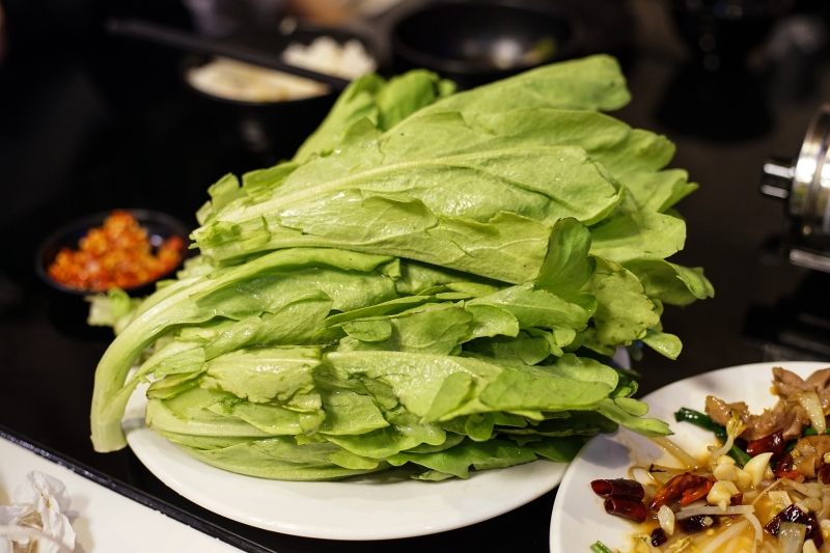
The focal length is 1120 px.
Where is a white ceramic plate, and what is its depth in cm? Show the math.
Location: (338, 498)
Edge pixels: (136, 454), (550, 489)
Apparent span = √((550 − 136)² + (489 − 454)²) = 415 px
Physical span ≈ 19.7 cm
Distance from the camera = focal length × physical span ÷ apparent span = 1120 × 19.7 ÷ 415 = 53.2 cm
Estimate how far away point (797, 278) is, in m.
0.735
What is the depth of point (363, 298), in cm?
53.0
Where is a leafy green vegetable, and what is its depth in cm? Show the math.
Location: (418, 289)
Edge pixels: (91, 414), (693, 186)
Apparent span = √((693 − 91)² + (414 − 186)²) = 644 px
Physical span ≈ 30.9 cm
Distance from the camera = focal length × physical span ÷ apparent span = 1120 × 30.9 ÷ 644 = 53.7 cm
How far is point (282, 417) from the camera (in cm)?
51.8
